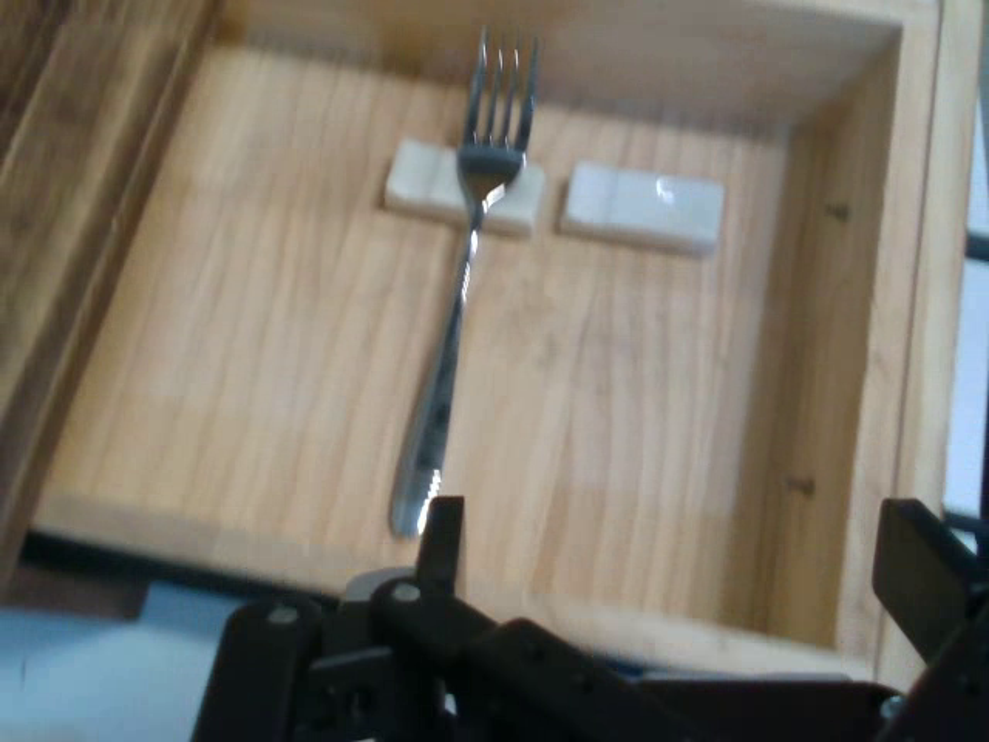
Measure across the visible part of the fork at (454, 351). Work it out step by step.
True size ≈ 23.8 cm
Edges: (420, 532), (511, 49)
Apparent size = √((511 − 420)² + (532 − 49)²) = 491 px
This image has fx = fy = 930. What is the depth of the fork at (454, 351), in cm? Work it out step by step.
Distance = focal length × true size / apparent size = 930 × 23.8 / 491 = 45.1 cm
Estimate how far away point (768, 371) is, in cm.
43.8
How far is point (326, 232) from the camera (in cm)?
46.1
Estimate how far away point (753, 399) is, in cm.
43.4
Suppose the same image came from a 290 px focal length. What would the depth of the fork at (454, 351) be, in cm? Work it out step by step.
Distance = focal length × true size / apparent size = 290 × 23.8 / 491 = 14.1 cm
